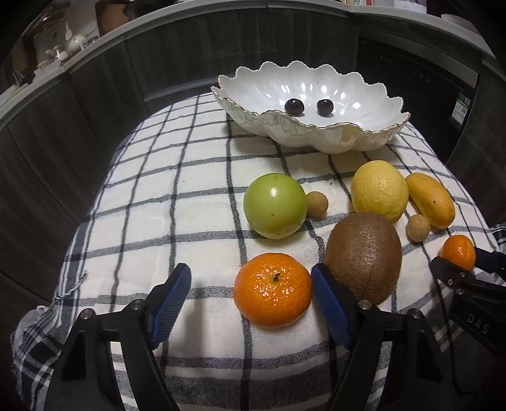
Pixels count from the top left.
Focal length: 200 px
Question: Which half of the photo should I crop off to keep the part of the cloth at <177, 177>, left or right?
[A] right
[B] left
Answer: A

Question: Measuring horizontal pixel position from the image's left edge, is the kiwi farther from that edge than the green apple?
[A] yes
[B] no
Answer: A

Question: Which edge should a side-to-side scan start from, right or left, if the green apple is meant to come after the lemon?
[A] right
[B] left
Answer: A

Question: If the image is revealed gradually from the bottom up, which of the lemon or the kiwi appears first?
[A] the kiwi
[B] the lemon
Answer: A

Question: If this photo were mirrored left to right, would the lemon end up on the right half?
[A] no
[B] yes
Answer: A

